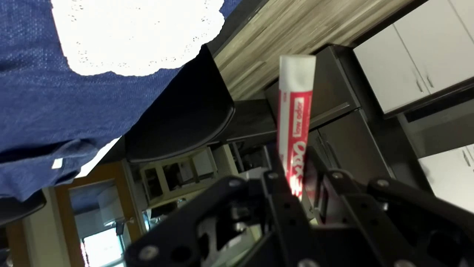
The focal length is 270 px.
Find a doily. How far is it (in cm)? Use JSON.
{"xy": [129, 37], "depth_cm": 41.6}
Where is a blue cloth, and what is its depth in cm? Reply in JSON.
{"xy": [68, 110], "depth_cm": 55.5}
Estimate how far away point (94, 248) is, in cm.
414.7
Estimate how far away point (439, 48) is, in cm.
245.9
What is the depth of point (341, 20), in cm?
266.6
